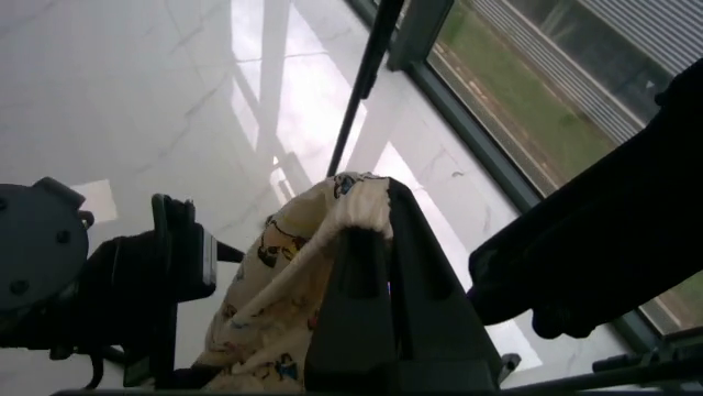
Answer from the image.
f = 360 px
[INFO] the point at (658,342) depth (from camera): 114 cm
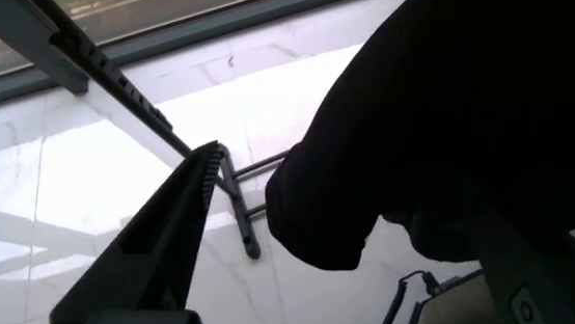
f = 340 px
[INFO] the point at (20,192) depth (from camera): 124 cm
